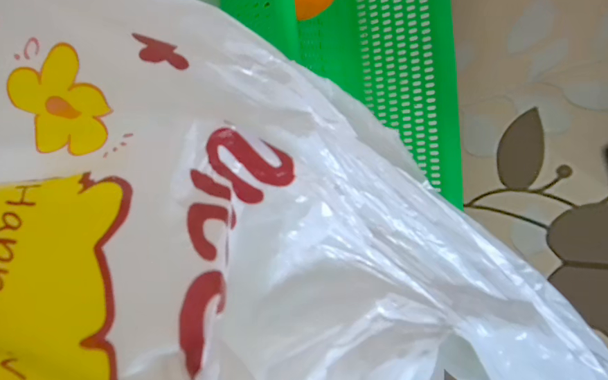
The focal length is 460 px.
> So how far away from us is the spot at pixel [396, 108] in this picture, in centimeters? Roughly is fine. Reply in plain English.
From the viewpoint of this photo, the spot at pixel [396, 108] is 56 cm away.
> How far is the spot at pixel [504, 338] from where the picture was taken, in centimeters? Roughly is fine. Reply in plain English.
The camera sees the spot at pixel [504, 338] at a depth of 18 cm.
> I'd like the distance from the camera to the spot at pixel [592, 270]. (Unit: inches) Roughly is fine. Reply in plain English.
The spot at pixel [592, 270] has a depth from the camera of 29 in.
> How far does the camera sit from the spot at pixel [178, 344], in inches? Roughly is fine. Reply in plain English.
In this image, the depth of the spot at pixel [178, 344] is roughly 4 in.
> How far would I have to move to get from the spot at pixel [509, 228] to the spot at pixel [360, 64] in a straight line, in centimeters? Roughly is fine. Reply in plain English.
Measured point to point, the spot at pixel [509, 228] and the spot at pixel [360, 64] are 37 cm apart.
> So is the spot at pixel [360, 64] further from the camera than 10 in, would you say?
yes
